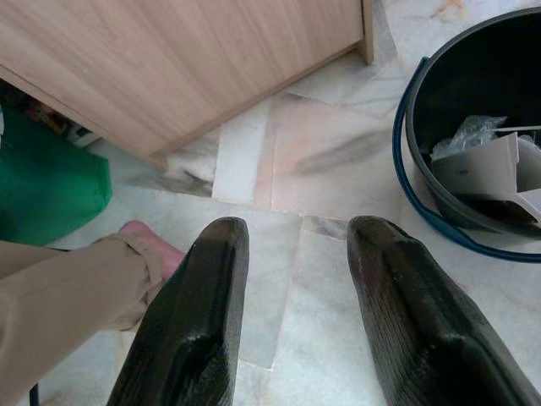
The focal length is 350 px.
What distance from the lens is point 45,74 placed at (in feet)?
1.793

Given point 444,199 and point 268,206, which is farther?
point 268,206

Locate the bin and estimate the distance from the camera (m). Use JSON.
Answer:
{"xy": [474, 109], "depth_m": 0.602}

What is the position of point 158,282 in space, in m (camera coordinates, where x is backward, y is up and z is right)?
(-0.591, -0.131, -0.193)

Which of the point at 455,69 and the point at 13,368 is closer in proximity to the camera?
the point at 13,368

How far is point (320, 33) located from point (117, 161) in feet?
2.082

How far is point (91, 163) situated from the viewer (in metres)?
0.925

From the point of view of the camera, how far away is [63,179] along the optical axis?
83.7cm

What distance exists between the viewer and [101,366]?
2.633ft

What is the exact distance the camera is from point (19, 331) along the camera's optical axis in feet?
1.103

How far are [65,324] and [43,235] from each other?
23.78 inches

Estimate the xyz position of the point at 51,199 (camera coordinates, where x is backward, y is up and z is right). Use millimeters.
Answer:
(-821, 16, -523)

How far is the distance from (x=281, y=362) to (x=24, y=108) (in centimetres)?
87.4

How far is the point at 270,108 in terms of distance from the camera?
0.850 meters

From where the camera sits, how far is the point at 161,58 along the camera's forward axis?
1.943 feet

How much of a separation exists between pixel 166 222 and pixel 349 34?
0.594 metres

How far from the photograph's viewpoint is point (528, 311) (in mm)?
587

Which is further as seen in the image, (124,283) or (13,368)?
(124,283)
